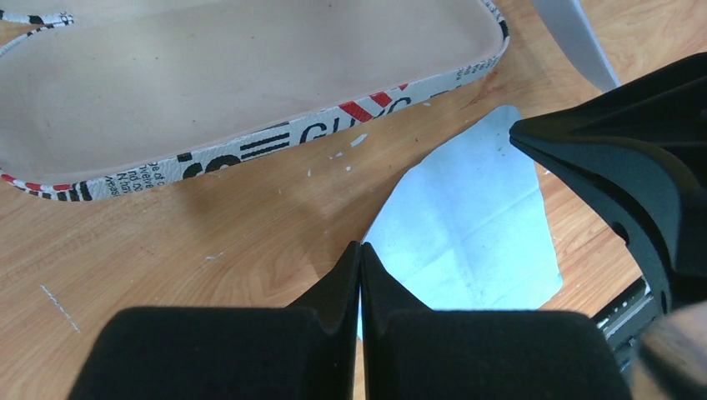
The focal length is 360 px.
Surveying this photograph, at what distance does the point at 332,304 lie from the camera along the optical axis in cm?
8.3

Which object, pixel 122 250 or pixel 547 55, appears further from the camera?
pixel 547 55

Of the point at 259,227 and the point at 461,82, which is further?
the point at 259,227

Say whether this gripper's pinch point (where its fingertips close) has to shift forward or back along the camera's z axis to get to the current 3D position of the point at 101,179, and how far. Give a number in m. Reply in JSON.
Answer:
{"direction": "back", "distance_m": 0.067}

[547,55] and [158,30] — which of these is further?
[547,55]

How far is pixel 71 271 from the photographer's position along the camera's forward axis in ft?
0.43

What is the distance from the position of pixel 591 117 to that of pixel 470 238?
0.09 m

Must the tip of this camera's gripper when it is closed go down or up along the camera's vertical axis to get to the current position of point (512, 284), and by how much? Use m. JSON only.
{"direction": "down", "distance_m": 0.033}

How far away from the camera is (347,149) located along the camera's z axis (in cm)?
16.0

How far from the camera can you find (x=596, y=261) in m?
0.26

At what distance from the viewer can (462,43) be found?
13.1 cm

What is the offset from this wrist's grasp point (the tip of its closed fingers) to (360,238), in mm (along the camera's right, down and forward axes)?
(1, -2, 25)

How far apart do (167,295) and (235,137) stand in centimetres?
8.9

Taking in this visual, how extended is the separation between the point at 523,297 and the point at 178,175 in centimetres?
22.1

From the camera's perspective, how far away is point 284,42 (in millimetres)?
133

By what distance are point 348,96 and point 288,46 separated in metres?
0.03

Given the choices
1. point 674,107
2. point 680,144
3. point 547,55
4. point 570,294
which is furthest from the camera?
point 570,294

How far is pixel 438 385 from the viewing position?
29mm

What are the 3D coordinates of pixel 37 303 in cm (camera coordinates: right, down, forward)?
(-11.7, 3.6, 12.8)

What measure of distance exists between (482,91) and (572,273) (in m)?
0.15

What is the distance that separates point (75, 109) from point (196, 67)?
1.49 inches

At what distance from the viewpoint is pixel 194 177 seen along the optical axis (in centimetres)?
13.8

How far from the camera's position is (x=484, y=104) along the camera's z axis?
0.601 feet

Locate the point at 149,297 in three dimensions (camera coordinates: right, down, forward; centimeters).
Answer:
(-8.4, 3.8, 14.3)

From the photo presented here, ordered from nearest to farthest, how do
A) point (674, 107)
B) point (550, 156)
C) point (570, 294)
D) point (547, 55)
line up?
point (674, 107)
point (550, 156)
point (547, 55)
point (570, 294)

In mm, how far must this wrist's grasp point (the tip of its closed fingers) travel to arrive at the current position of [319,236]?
25

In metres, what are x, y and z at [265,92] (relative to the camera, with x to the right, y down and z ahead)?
(-0.032, -0.038, 0.123)
